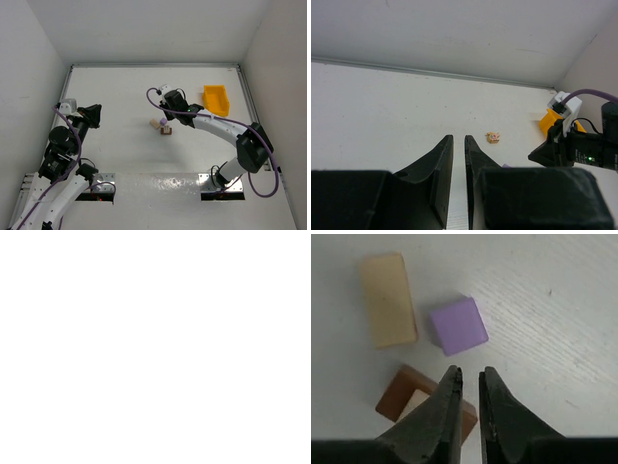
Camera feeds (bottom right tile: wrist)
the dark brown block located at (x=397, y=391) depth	24.4 centimeters.
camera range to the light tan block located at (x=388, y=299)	25.1 centimeters.
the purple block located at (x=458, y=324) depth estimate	23.9 centimeters.
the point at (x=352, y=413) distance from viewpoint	27.4 centimeters.
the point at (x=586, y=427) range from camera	28.2 centimeters.
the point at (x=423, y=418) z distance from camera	9.5 centimeters.
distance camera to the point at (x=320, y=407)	27.2 centimeters.
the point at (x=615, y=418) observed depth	28.2 centimeters.
